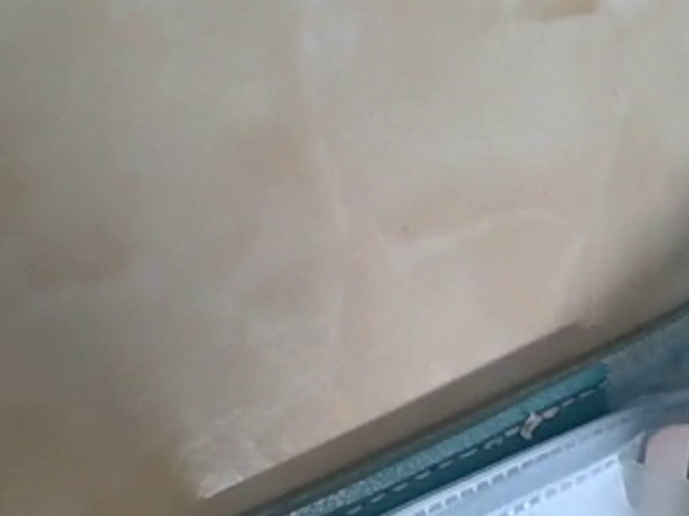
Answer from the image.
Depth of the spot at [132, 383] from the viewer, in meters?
approx. 0.075 m
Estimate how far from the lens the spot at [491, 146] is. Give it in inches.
approx. 3.7 in
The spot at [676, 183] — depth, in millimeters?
approx. 116 mm
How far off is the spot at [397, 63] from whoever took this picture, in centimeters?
approx. 8.5 cm
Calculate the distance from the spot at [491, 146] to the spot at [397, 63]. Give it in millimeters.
approx. 15 mm
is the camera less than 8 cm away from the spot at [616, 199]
nope
